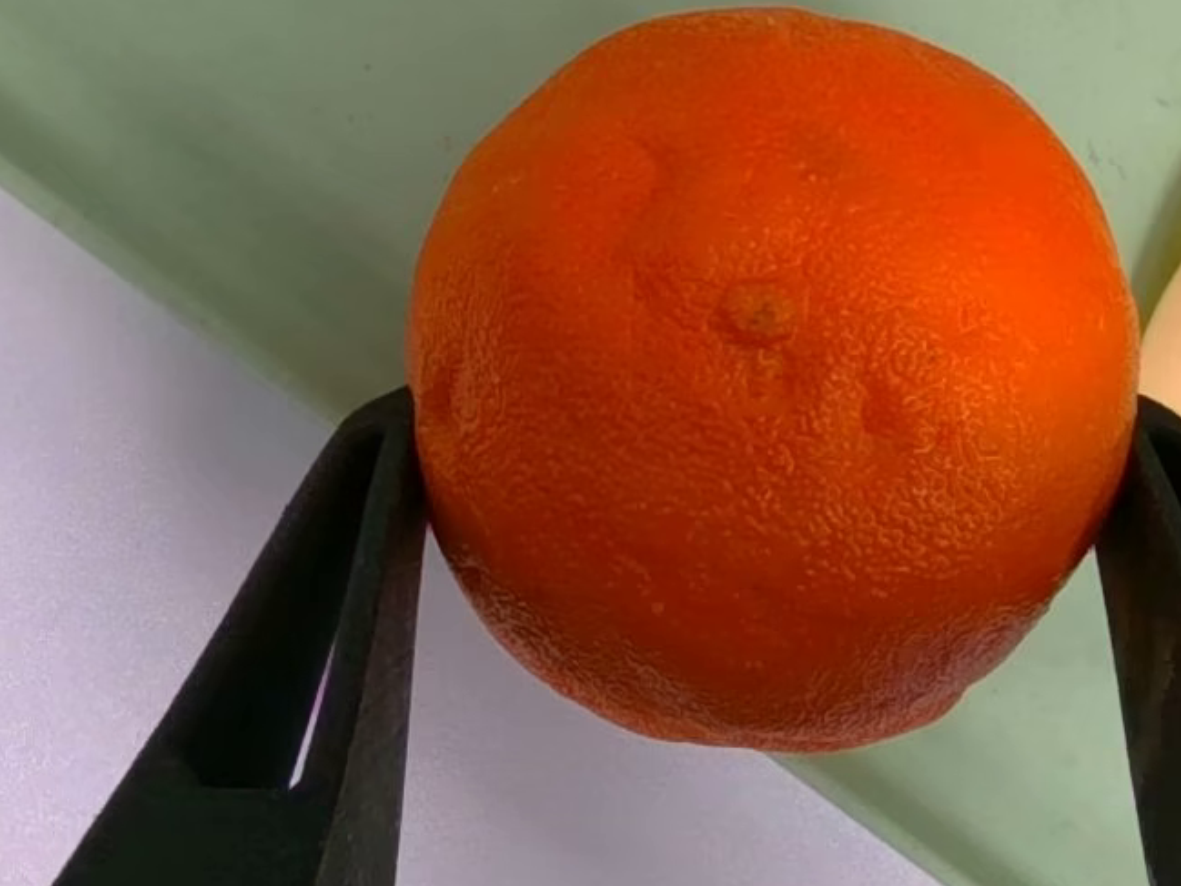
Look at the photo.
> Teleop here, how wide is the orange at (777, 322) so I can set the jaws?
~6.3 cm
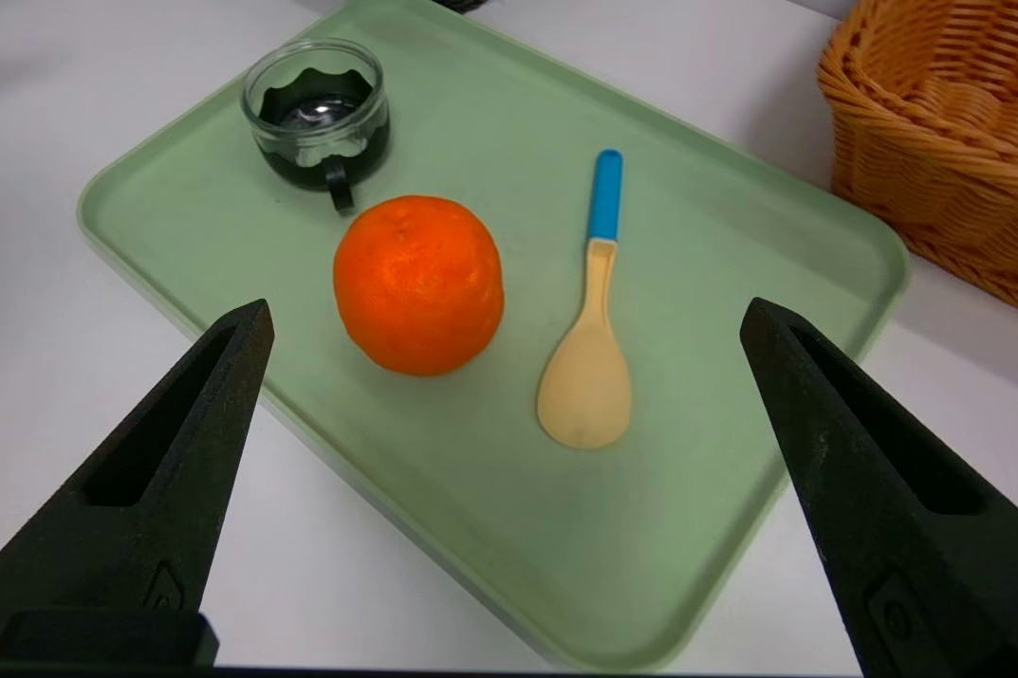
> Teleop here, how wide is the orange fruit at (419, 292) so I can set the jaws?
~6.8 cm
